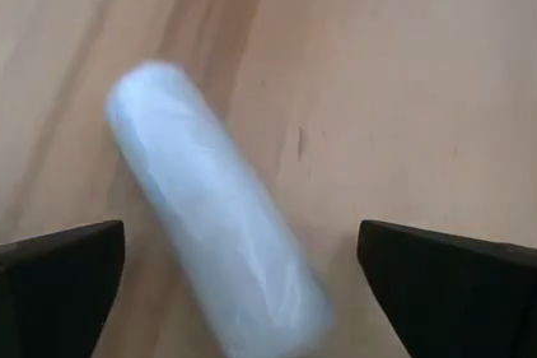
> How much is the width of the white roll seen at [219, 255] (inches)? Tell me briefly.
The span of the white roll seen at [219, 255] from edge to edge is 1.0 in.
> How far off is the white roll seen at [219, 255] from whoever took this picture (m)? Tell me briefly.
From the viewpoint of this photo, the white roll seen at [219, 255] is 0.094 m away.
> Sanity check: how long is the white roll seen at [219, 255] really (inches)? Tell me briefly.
The length of the white roll seen at [219, 255] is about 3.1 in.
